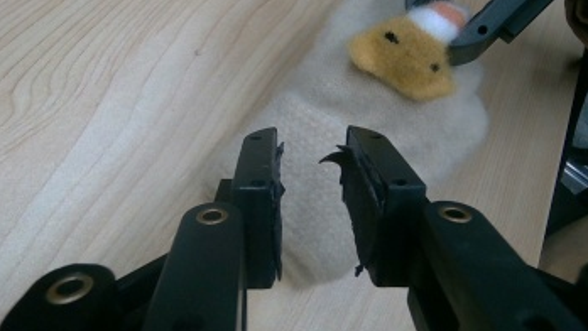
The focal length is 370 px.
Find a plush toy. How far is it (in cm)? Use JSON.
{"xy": [397, 51], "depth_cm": 13.3}
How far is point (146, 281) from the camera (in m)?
0.070
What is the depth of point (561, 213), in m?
0.274
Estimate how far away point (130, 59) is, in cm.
20.0
